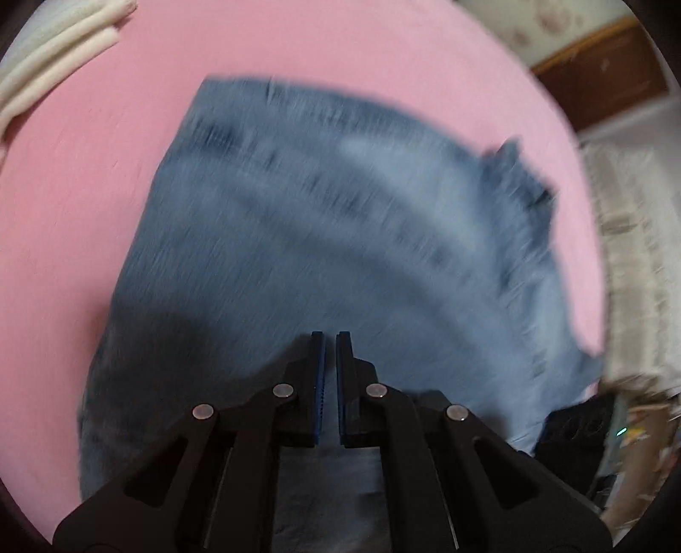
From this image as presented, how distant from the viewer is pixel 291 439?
0.063 metres

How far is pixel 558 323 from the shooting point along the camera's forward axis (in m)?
0.173

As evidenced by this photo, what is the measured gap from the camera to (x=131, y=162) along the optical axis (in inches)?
4.68
